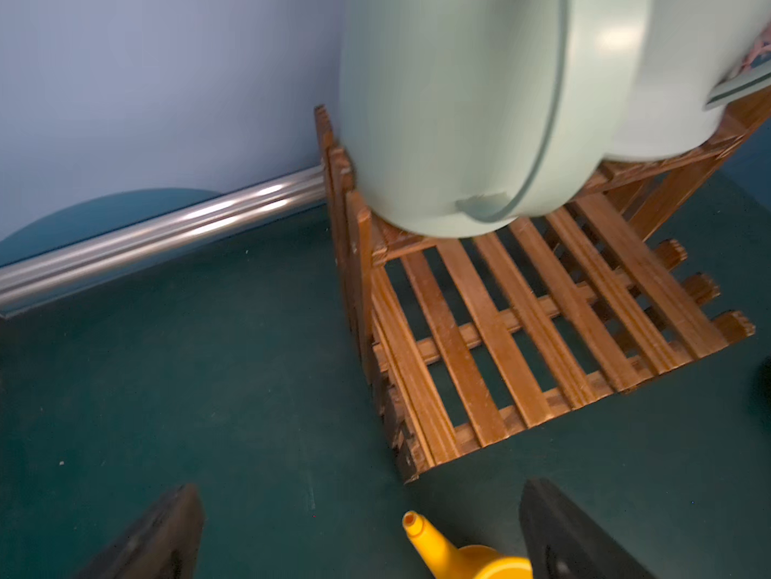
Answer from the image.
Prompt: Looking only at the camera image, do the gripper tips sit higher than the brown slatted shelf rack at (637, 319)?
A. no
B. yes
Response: A. no

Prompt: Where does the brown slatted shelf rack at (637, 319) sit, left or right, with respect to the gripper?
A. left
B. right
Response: B. right

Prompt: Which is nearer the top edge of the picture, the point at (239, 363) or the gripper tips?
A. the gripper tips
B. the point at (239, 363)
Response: B. the point at (239, 363)

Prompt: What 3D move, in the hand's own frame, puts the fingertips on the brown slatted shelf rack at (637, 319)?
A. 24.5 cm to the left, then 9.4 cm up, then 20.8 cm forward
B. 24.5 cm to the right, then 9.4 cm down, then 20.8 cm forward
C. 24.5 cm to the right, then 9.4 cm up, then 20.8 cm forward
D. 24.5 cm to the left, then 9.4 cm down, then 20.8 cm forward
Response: B. 24.5 cm to the right, then 9.4 cm down, then 20.8 cm forward

